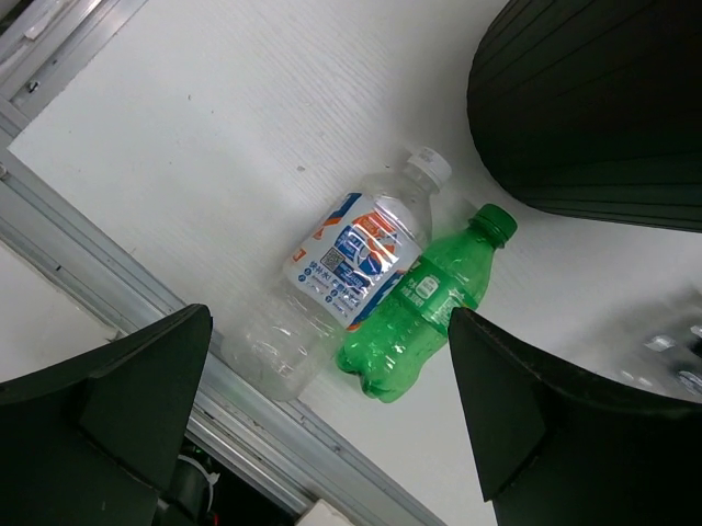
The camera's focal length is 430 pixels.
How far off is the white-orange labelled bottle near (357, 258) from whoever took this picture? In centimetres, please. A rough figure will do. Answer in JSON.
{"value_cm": 27}

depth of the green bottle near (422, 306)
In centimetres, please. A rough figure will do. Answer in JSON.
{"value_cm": 29}

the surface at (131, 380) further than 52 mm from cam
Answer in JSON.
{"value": true}

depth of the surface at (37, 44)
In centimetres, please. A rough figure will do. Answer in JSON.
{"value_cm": 30}

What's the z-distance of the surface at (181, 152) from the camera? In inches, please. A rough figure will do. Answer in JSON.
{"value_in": 12}

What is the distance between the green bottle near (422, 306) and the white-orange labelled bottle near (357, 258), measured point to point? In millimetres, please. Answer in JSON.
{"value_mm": 56}

